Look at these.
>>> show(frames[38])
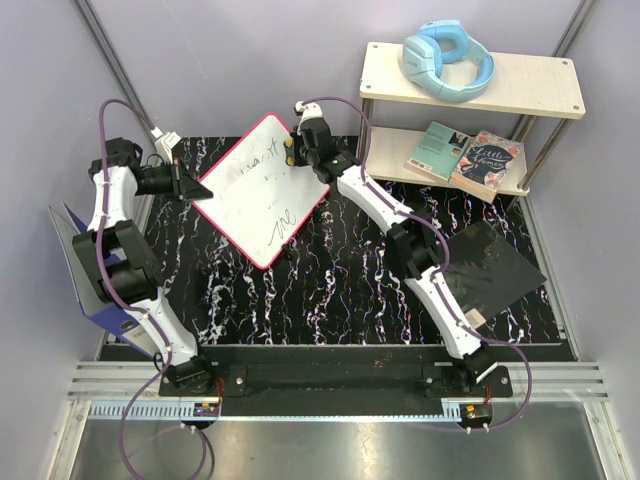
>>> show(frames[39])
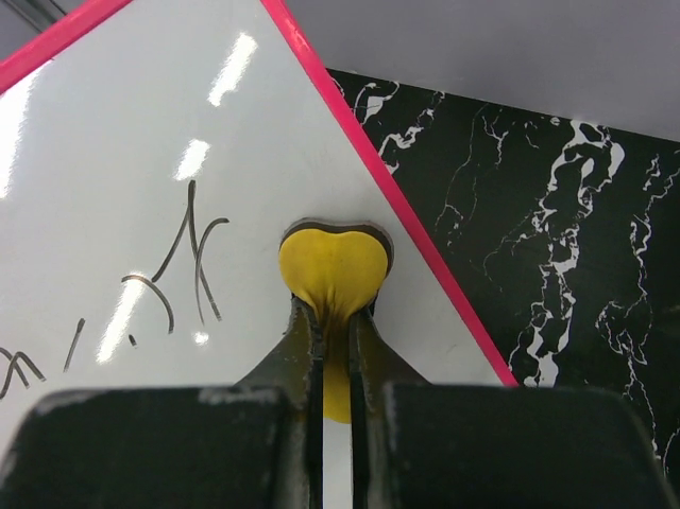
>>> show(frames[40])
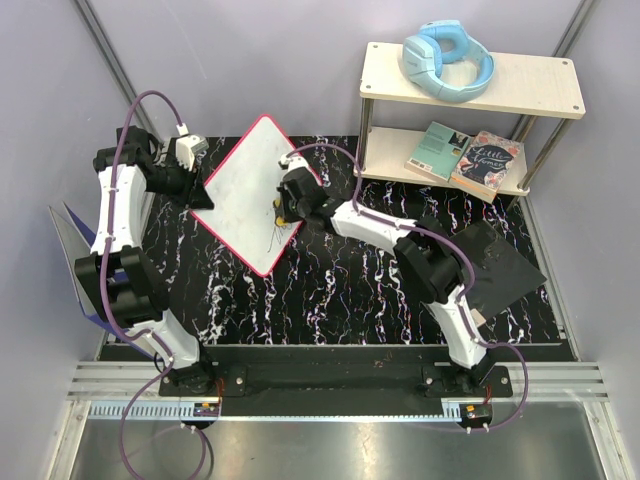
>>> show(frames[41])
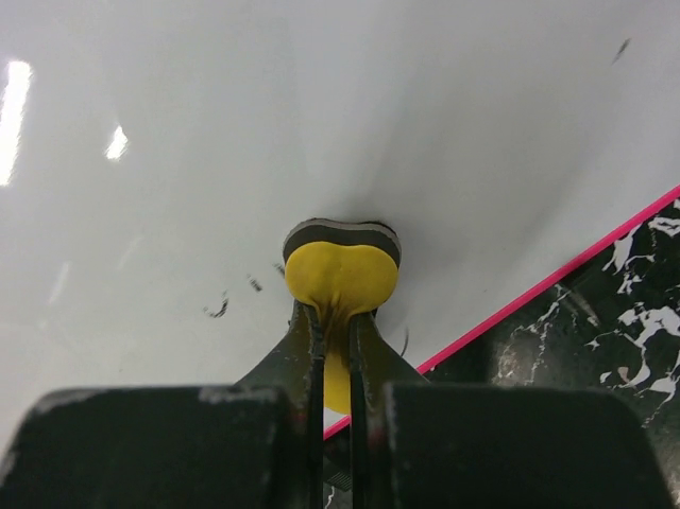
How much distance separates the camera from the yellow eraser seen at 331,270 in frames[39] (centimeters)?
12.7

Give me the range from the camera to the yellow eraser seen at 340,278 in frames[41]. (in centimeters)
12.5

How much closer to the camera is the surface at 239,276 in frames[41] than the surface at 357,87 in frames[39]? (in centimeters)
19.3

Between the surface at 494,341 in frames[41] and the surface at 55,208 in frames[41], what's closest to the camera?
surface at 55,208 in frames[41]

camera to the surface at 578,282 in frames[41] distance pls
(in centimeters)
20.3

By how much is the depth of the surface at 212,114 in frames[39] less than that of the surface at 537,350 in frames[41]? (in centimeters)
8.4

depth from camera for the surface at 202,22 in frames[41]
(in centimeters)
10.8

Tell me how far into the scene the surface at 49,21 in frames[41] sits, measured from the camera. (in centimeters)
10.6

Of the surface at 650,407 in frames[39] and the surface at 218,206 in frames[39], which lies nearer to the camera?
surface at 218,206 in frames[39]

